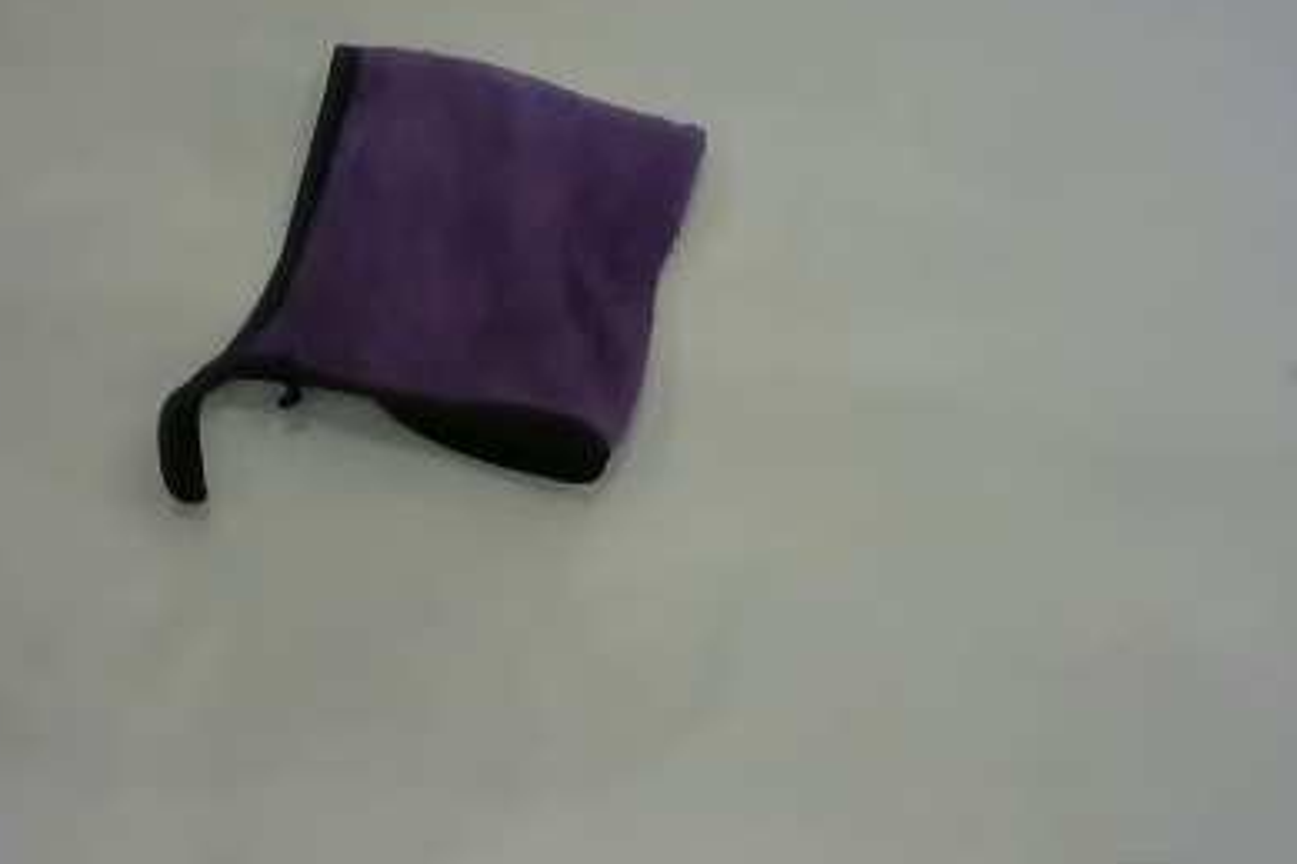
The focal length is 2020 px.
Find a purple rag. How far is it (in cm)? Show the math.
Position in the image: (488, 255)
Endpoints: (275, 267), (646, 365)
Apparent size = sqrt((646 - 275)^2 + (365 - 267)^2) = 384 px
True size: about 10.8 cm
Depth = focal length * true size / apparent size = 2020 * 10.8 / 384 = 56.8 cm
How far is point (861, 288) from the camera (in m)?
0.579
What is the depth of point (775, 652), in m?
0.519
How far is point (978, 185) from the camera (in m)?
0.600
